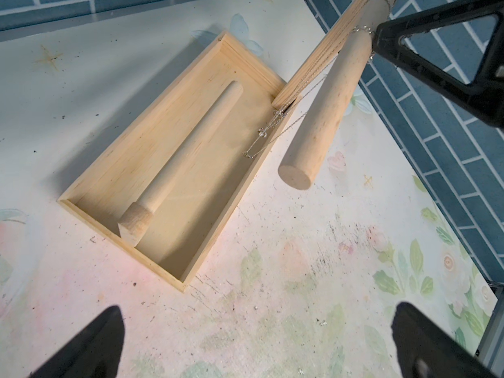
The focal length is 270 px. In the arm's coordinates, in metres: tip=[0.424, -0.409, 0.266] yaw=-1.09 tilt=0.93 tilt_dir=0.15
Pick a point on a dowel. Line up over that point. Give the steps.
Dowel: at (189, 152)
Spot straight below the gripper: (172, 286)
Offset right in the picture: about -0.013 m (as if seen from straight overhead; perspective puts the point's pixel right of the landing spot)
Offset up in the picture: about 0.092 m
Picture right, in the arm's axes = (cos(yaw), sin(yaw)) = (cos(-1.09), sin(-1.09)) = (0.462, -0.887)
Picture up, in the arm's axes = (-sin(yaw), cos(yaw)) = (0.887, 0.462)
Move = offset right * picture right + offset up * picture up = -0.013 * (0.462, -0.887) + 0.092 * (0.887, 0.462) = (0.076, 0.054) m
Goal = tip + move = (0.424, -0.409) + (0.076, 0.054) = (0.500, -0.355) m
Length of the move = sqrt(0.076^2 + 0.054^2) = 0.093 m
Lined up to begin with (within 0.02 m)? 0.093 >= 0.02, so no
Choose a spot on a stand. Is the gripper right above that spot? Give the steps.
Stand: at (205, 194)
Spot straight below the gripper: (172, 286)
Offset right in the picture: about 0.035 m
Offset up in the picture: about 0.099 m
Picture right, in the arm's axes = (cos(yaw), sin(yaw)) = (cos(-1.09), sin(-1.09)) = (0.462, -0.887)
Picture up, in the arm's axes = (-sin(yaw), cos(yaw)) = (0.887, 0.462)
Move = offset right * picture right + offset up * picture up = 0.035 * (0.462, -0.887) + 0.099 * (0.887, 0.462) = (0.104, 0.015) m
Goal = tip + move = (0.424, -0.409) + (0.104, 0.015) = (0.528, -0.394) m
Length of the move = sqrt(0.104^2 + 0.015^2) = 0.105 m
Lined up (within 0.02 m)? 0.105 >= 0.02, so no
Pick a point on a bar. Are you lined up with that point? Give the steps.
Bar: at (337, 88)
Spot straight below the gripper: (172, 286)
Offset right in the picture: about 0.046 m
Offset up in the picture: about 0.097 m
Picture right, in the arm's axes = (cos(yaw), sin(yaw)) = (cos(-1.09), sin(-1.09)) = (0.462, -0.887)
Picture up, in the arm's axes = (-sin(yaw), cos(yaw)) = (0.887, 0.462)
Move = offset right * picture right + offset up * picture up = 0.046 * (0.462, -0.887) + 0.097 * (0.887, 0.462) = (0.107, 0.004) m
Goal = tip + move = (0.424, -0.409) + (0.107, 0.004) = (0.531, -0.405) m
Length of the move = sqrt(0.107^2 + 0.004^2) = 0.107 m
Lined up (within 0.02 m)? 0.107 >= 0.02, so no
